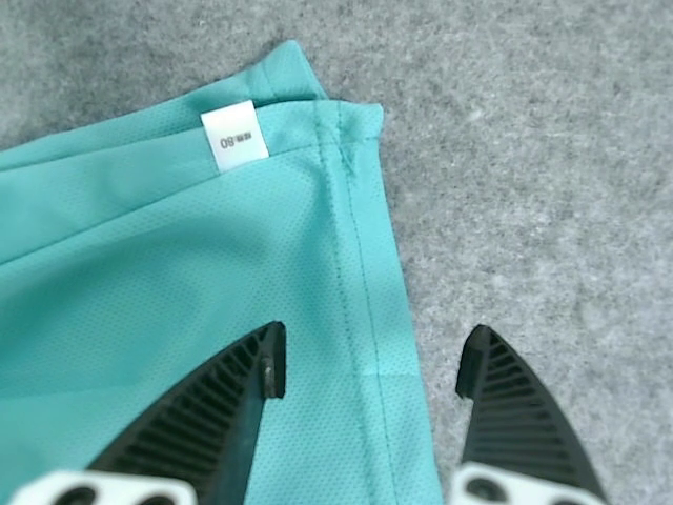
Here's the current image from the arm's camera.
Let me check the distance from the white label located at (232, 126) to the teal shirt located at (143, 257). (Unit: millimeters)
52
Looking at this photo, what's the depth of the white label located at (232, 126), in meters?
0.15
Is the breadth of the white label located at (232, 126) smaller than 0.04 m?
Yes
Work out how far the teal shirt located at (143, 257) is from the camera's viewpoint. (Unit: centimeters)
16
